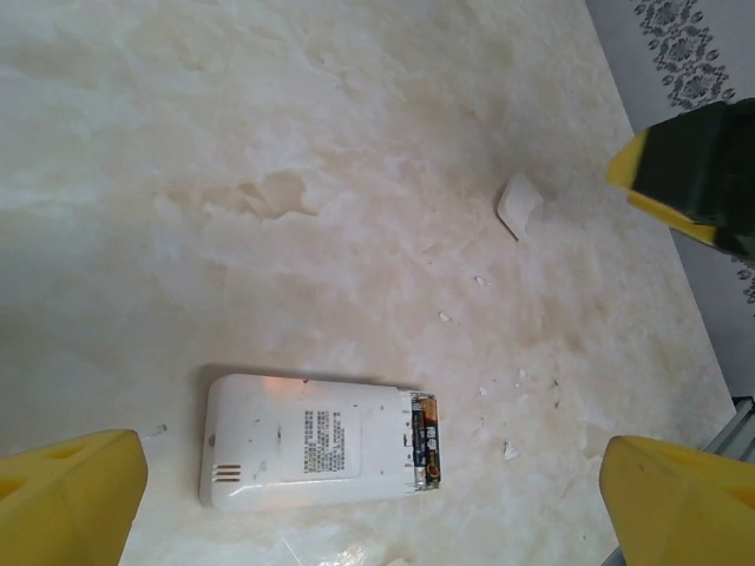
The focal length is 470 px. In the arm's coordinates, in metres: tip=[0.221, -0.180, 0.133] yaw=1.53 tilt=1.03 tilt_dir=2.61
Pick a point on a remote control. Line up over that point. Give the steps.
Remote control: at (308, 442)
Where the gripper would land: (181, 466)
Gap right in the image ~ 0.046 m
Gap up in the image ~ 0.011 m
Image right, in the arm's axes = (cos(yaw), sin(yaw)) = (cos(1.53), sin(1.53)) = (0.041, 0.999)
Image up, in the arm's axes = (-sin(yaw), cos(yaw)) = (-0.999, 0.041)
Move = gap right * image right + gap up * image up = 0.046 * (0.041, 0.999) + 0.011 * (-0.999, 0.041) = (-0.009, 0.046) m
New position = tip + move = (0.221, -0.180) + (-0.009, 0.046) = (0.212, -0.134) m
Length of the move = sqrt((-0.009)**2 + 0.046**2) = 0.047 m
Already lined up (within 0.02 m)? 0.047 >= 0.02, so no
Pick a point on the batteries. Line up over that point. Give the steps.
Batteries: at (426, 440)
Where the gripper would land: (181, 466)
Gap right in the image ~ 0.120 m
Gap up in the image ~ 0.016 m
Image right, in the arm's axes = (cos(yaw), sin(yaw)) = (cos(1.53), sin(1.53)) = (0.041, 0.999)
Image up, in the arm's axes = (-sin(yaw), cos(yaw)) = (-0.999, 0.041)
Move = gap right * image right + gap up * image up = 0.120 * (0.041, 0.999) + 0.016 * (-0.999, 0.041) = (-0.011, 0.121) m
New position = tip + move = (0.221, -0.180) + (-0.011, 0.121) = (0.210, -0.059) m
Length of the move = sqrt((-0.011)**2 + 0.121**2) = 0.121 m
Already lined up (within 0.02 m)? 0.121 >= 0.02, so no
